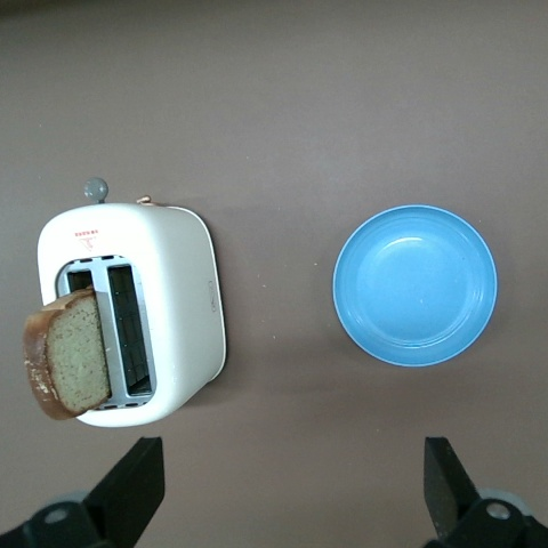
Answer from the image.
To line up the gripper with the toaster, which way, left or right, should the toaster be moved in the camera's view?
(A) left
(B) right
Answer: (B) right
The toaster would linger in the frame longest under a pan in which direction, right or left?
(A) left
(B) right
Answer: (A) left
